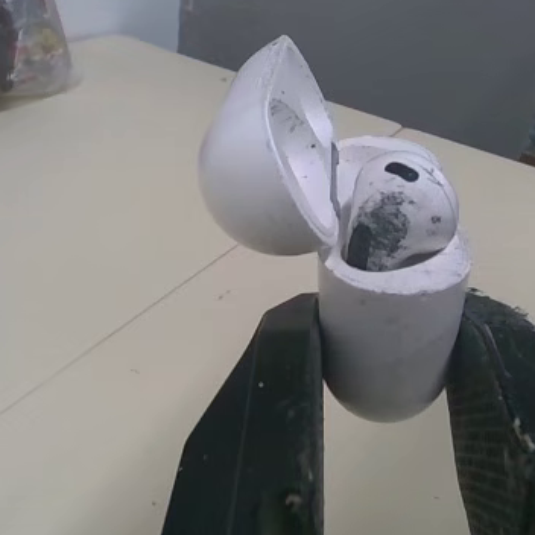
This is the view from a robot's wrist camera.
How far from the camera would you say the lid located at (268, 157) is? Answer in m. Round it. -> 0.07 m.
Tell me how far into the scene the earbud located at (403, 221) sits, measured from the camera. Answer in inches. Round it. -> I'd estimate 3 in.
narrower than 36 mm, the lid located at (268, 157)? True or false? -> True
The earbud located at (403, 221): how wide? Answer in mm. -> 13 mm
